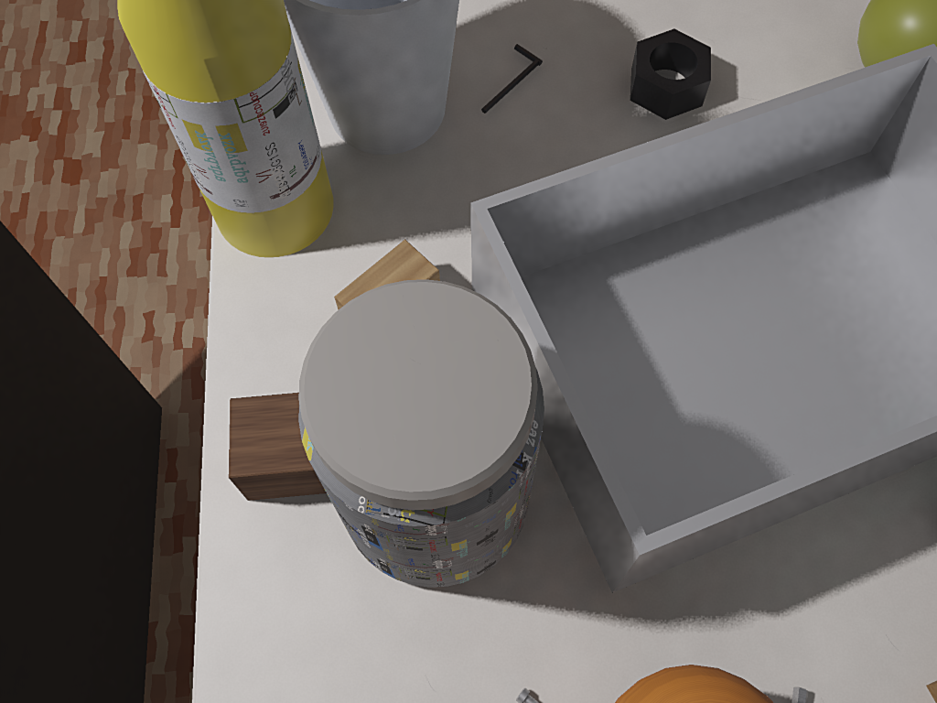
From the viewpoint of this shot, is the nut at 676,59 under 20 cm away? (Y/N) N
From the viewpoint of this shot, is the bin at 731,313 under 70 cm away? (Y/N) Y
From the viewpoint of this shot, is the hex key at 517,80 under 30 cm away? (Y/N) N
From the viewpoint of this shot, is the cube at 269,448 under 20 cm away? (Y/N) N
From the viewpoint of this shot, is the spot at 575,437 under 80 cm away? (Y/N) Y
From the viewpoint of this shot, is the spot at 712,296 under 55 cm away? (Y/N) Y
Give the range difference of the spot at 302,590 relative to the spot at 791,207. -7.3 cm
